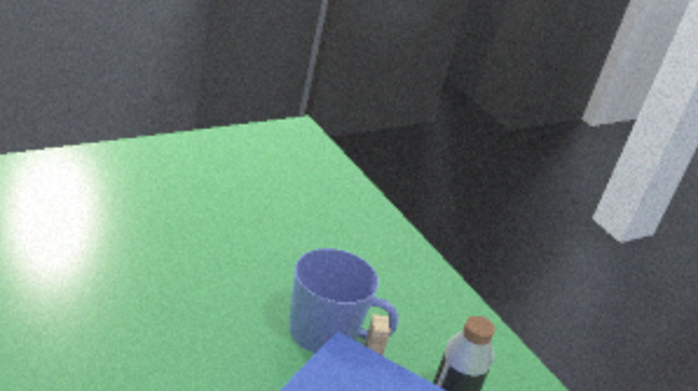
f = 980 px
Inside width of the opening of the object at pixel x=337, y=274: 0.09 m
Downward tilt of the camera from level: 33 degrees
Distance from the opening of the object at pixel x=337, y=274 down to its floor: 0.08 m
